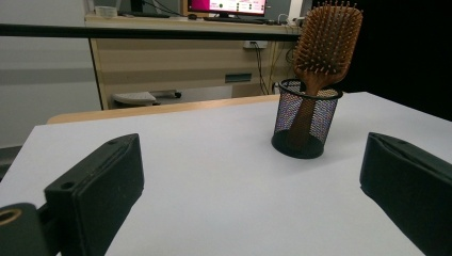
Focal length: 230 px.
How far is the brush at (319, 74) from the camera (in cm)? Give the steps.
Actual size ≈ 6.9 cm
Opposite edges: (293, 67), (339, 80)
Apparent size = √((339 - 293)² + (80 - 67)²) = 48 px
Depth = focal length · actual size / apparent size = 230 · 6.9 / 48 = 33.1 cm
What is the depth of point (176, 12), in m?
1.847
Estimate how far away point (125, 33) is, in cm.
98.8
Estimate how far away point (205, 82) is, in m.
1.601
